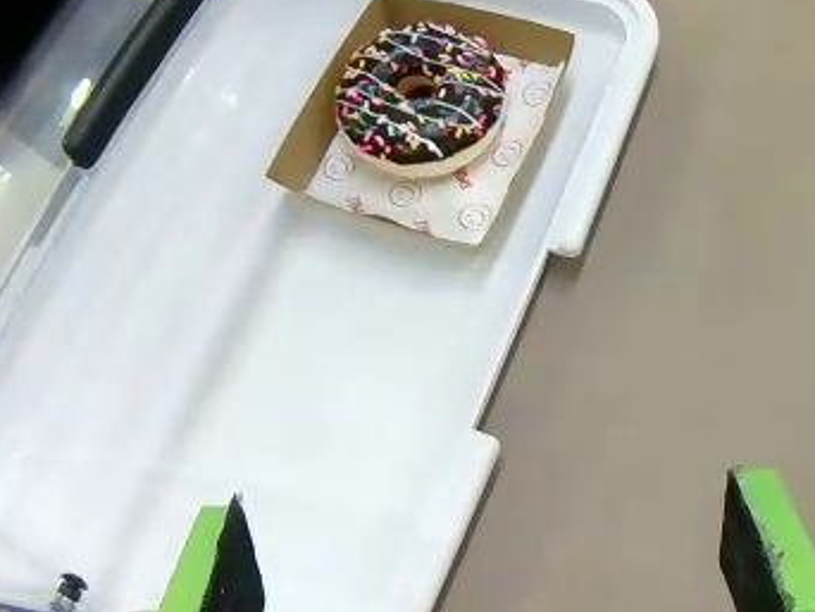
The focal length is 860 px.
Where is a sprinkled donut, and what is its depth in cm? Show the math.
Position in the image: (425, 89)
Endpoints: (344, 70), (497, 129)
Apparent span = √((497 - 344)² + (129 - 70)²) = 164 px
Real span ≈ 9.3 cm
Distance from the camera = focal length × real span / apparent span = 860 × 9.3 / 164 = 48.8 cm
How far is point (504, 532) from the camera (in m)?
0.391
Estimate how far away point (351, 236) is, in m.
0.469
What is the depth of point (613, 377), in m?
0.417
